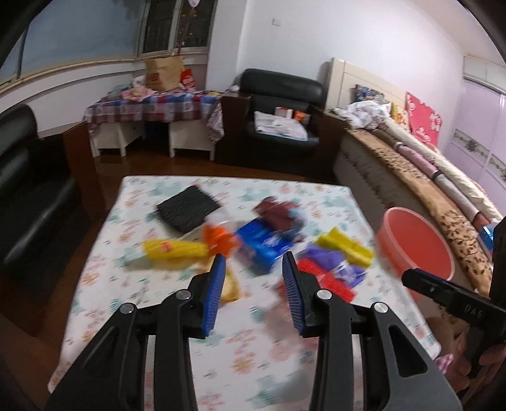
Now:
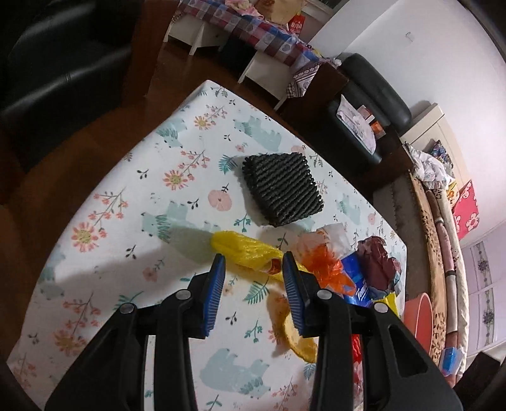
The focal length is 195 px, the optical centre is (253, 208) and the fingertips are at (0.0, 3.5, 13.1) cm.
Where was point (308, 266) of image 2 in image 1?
[212, 244]
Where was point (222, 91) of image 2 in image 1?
[135, 178]
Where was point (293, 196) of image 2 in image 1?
[193, 211]
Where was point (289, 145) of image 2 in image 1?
[187, 184]
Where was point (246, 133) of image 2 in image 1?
[157, 194]
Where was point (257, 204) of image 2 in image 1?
[174, 228]
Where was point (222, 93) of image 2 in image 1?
[136, 180]
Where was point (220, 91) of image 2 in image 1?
[134, 179]
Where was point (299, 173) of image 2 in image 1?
[195, 197]
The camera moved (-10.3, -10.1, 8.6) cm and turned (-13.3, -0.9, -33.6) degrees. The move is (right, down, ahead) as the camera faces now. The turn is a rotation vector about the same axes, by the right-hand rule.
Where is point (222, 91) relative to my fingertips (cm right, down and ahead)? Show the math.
Match in image 1: (135, 178)
Lens distortion: too large to triangulate
Depth by eye: about 23.2 cm
Right of the camera: about -4.3 cm
Down from the camera: about -16.2 cm
From the fingertips = (right, down, depth) - fingertips = (-4.3, -16.2, 23.2) - (0.0, 3.5, 13.1) = (-4.3, -19.7, 10.1) cm
Between the fingers? no
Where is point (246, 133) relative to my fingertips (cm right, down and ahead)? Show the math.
Match in image 1: (157, 194)
Lens distortion: too large to triangulate
Depth by eye: about 22.8 cm
Right of the camera: about -0.9 cm
Down from the camera: about -9.2 cm
From the fingertips = (right, down, depth) - fingertips = (-0.9, -9.2, 22.8) - (0.0, 3.5, 13.1) = (-0.9, -12.7, 9.7) cm
Between the fingers? no
